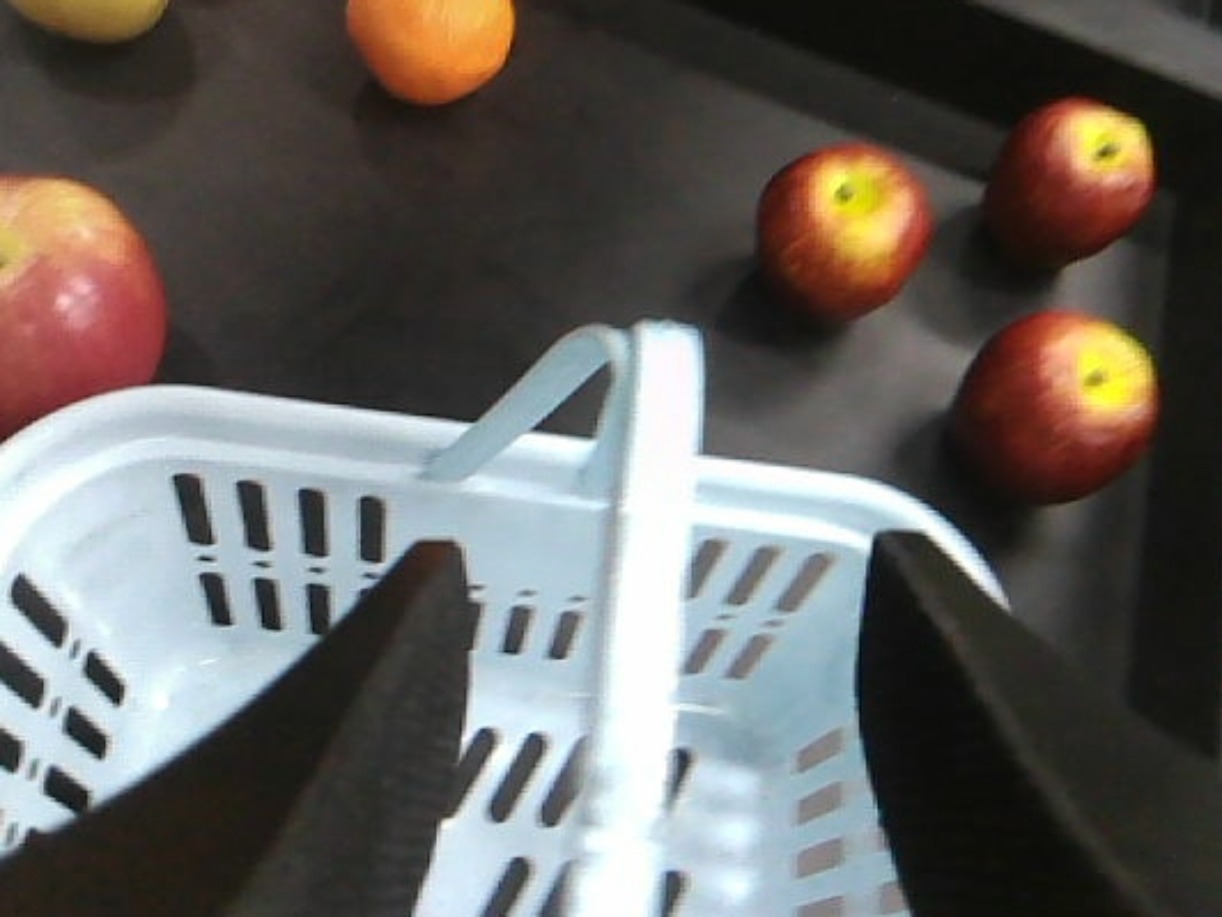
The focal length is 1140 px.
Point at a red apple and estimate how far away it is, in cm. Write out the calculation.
Location: (844, 226)
Opposite edges: (779, 290), (904, 165)
Apparent size = √((904 − 779)² + (290 − 165)²) = 177 px
Physical size ≈ 7.8 cm
Distance from the camera = focal length × physical size / apparent size = 1140 × 7.8 / 177 = 50.2 cm
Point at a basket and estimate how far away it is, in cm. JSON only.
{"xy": [722, 754], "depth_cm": 42.6}
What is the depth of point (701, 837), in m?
0.41
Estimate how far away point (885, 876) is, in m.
0.35
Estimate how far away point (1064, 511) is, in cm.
51.3
